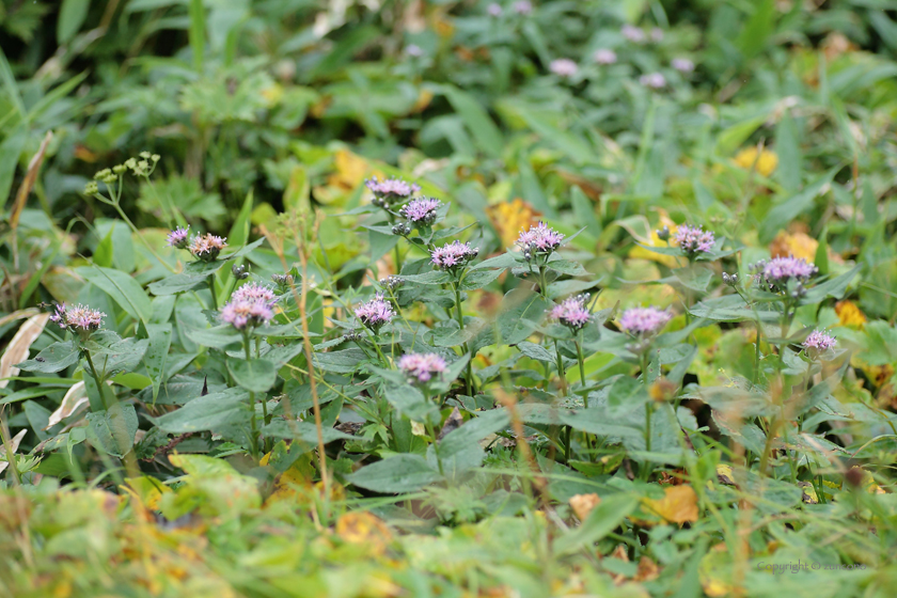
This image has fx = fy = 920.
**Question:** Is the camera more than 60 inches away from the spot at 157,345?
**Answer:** no

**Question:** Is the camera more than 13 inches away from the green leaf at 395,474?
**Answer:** yes

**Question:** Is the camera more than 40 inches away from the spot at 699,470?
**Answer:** no

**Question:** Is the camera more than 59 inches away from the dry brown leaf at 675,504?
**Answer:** no

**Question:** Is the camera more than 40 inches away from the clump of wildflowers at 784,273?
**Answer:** no

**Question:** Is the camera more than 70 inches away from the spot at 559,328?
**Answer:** no

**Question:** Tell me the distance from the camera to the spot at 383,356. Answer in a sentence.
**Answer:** It's roughly 29.2 inches from the lens.

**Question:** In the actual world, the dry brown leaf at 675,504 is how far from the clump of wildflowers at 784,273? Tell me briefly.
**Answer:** 7.4 inches

